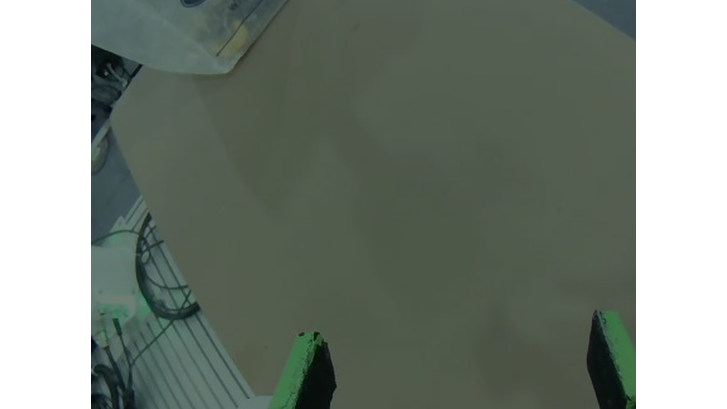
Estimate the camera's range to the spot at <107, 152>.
208.2 cm
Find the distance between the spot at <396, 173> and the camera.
50.5 cm
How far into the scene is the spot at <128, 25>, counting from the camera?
52.4 cm
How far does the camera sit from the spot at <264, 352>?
51.7 cm
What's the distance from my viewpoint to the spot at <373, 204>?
50.6 cm
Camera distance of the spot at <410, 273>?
46.9 cm
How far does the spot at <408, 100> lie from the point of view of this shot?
52.2 cm
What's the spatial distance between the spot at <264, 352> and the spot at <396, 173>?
26.2 cm
